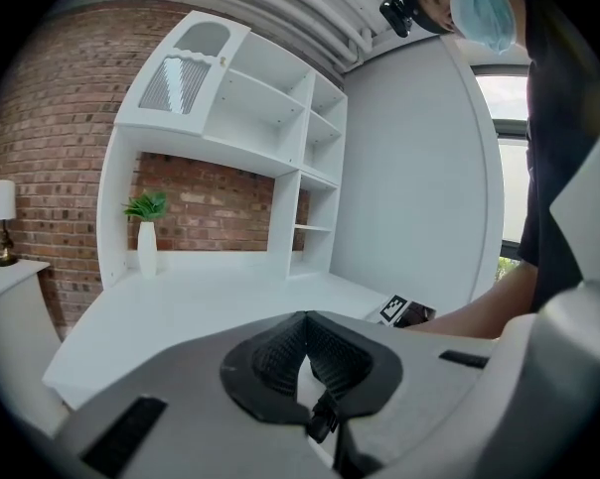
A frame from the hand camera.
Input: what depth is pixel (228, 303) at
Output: 16.6 in
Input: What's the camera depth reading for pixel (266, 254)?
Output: 33.6 in
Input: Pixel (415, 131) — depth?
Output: 29.0 in
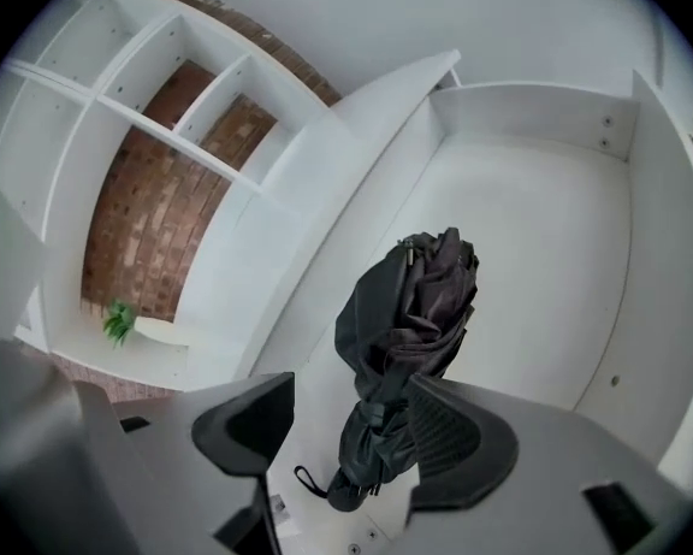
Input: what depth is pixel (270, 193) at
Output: 14.7 in
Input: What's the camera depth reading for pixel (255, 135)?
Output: 22.1 in
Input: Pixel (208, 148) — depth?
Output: 19.5 in
